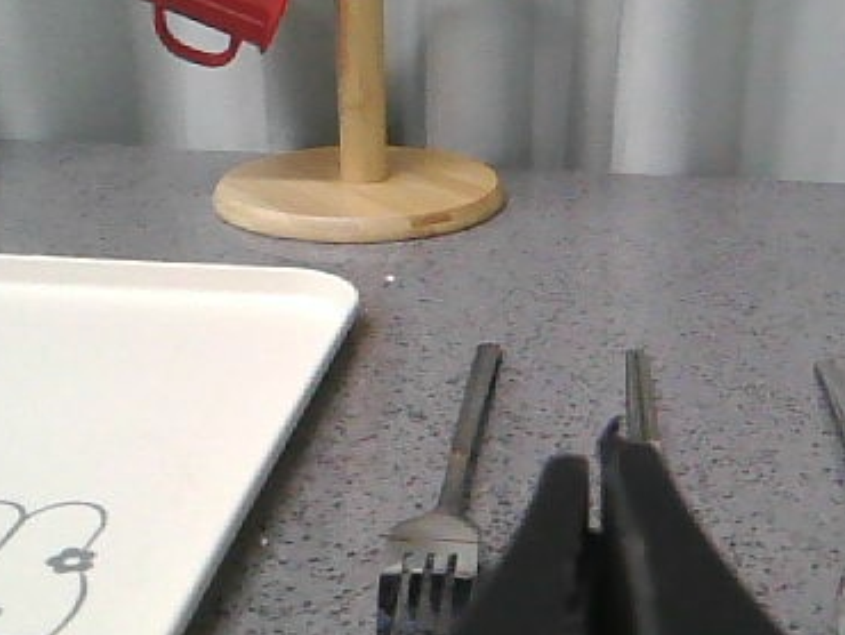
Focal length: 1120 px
sideways alignment to the fork near (430, 572):
4.1 cm to the left
side shift to align with the white plate near (74, 423):
16.5 cm to the left
vertical TCP jog to the fork near (430, 572) in wrist frame:
10.4 cm down
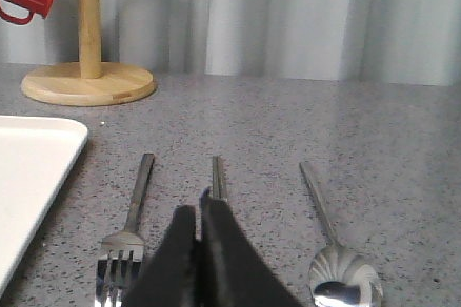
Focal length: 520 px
sideways alignment to the fork near (122, 248):
4.2 cm to the left
side shift to align with the spoon near (346, 288):
7.6 cm to the right
vertical TCP jog to the fork near (122, 248) in wrist frame:
10.2 cm down
